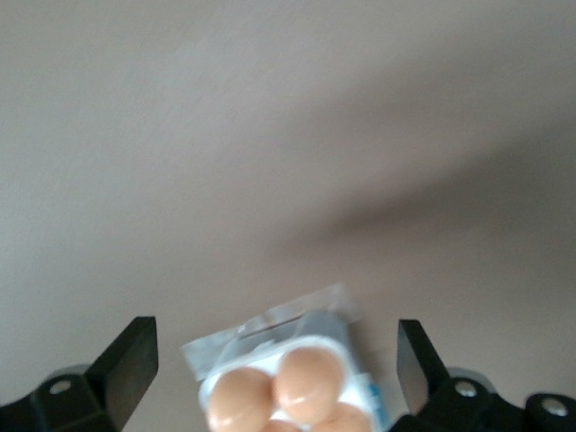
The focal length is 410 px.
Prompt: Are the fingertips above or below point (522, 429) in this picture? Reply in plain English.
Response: In the picture, the fingertips are above point (522, 429).

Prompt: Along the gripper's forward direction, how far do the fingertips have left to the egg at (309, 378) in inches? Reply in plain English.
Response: Along where the gripper points, the separation between its tips and the egg at (309, 378) is 2.8 in.

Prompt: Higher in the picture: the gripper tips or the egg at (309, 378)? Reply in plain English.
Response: The gripper tips are higher in the picture.

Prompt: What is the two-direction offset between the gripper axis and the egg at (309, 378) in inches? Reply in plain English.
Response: The gripper is lined up with the egg at (309, 378) once it moves 0.5 in to the right and 2.6 in down.

